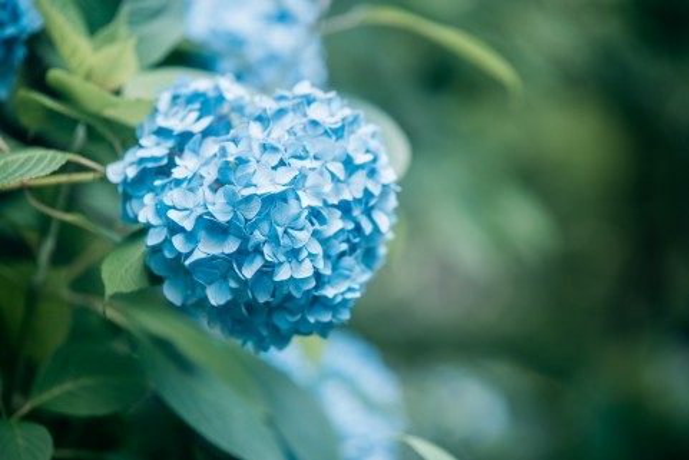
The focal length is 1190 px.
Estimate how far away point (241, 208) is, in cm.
55.7
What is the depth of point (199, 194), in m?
0.562
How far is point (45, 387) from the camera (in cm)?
62.9
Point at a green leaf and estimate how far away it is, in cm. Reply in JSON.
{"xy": [434, 36], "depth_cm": 77.5}
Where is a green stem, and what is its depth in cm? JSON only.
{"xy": [35, 293], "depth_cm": 66.7}
